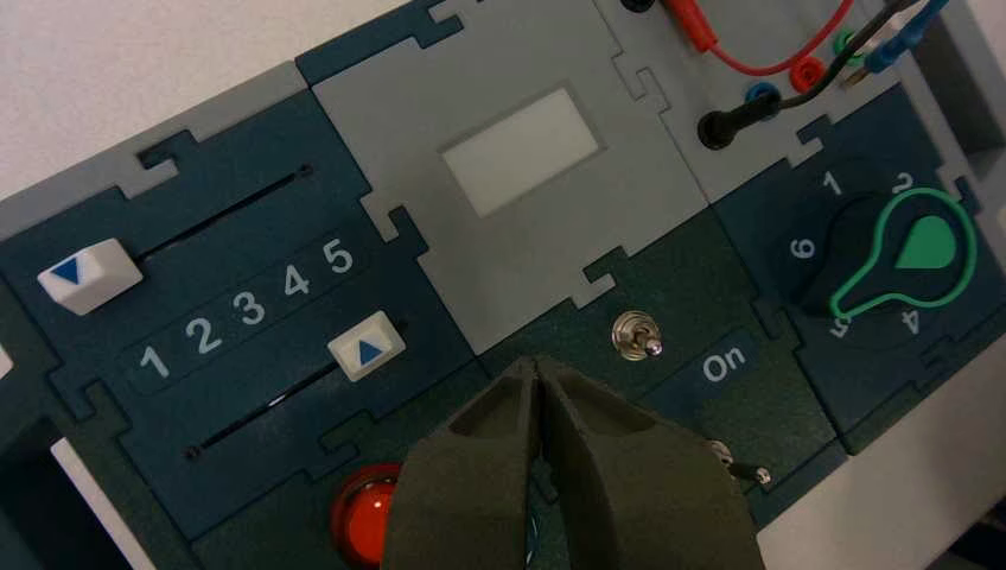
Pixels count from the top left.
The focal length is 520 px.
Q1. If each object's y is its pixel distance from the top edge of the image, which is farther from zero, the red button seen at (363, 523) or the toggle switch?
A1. The red button

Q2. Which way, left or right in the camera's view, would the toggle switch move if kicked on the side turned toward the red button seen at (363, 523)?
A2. Right

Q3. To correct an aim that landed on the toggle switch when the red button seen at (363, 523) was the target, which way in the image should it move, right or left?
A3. Left

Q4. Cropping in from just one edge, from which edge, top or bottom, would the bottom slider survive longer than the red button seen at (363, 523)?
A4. Bottom

